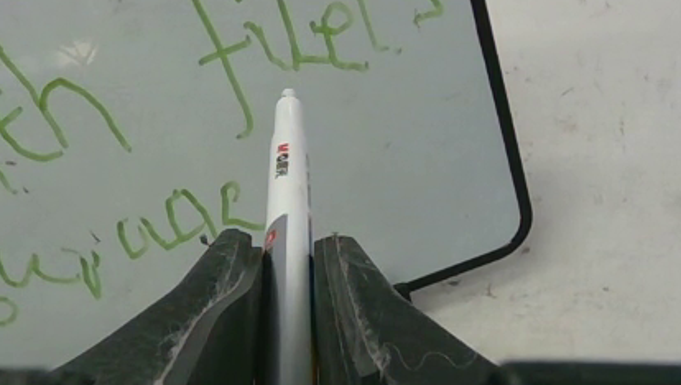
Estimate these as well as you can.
Input: please estimate depth for pixel (645, 232)
Reply in plain English.
Output: 37.0 centimetres or so.
Input: please estimate depth for pixel (497, 147)
Reply in plain English.
Output: 32.6 centimetres or so.
Input: please estimate depth for pixel (573, 132)
Reply in plain English.
Output: 41.5 centimetres or so.
Input: please estimate depth for pixel (472, 102)
Reply in plain English.
Output: 31.4 centimetres or so.
